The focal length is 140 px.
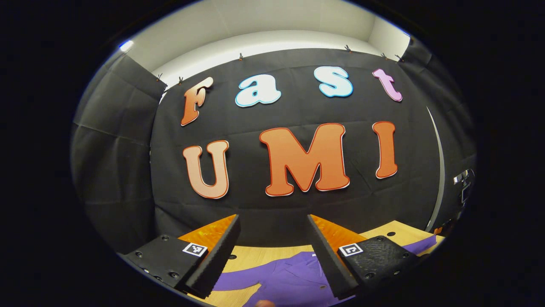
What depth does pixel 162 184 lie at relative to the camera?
19.51 inches

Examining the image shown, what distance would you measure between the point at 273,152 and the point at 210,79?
0.51m

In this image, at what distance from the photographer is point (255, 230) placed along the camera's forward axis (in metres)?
0.45

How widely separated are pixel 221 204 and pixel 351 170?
0.49m

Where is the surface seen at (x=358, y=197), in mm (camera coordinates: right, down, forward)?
(317, 171, 412)

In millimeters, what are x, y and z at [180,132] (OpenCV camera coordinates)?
(-415, -126, 503)

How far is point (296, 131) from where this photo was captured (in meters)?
0.44

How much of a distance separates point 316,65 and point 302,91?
0.19m

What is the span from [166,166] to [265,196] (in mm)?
489

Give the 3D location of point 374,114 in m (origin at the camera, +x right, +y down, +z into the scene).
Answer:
(0.414, -0.196, 0.414)

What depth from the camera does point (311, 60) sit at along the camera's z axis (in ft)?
1.44

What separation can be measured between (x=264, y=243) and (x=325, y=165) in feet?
1.39

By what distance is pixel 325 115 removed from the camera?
42.2cm

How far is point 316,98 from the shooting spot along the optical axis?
0.43 metres

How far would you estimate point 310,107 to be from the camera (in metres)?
0.43

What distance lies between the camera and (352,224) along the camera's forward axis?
1.370 feet

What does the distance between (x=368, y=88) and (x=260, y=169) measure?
1.971 ft

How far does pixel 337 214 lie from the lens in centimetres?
42.4
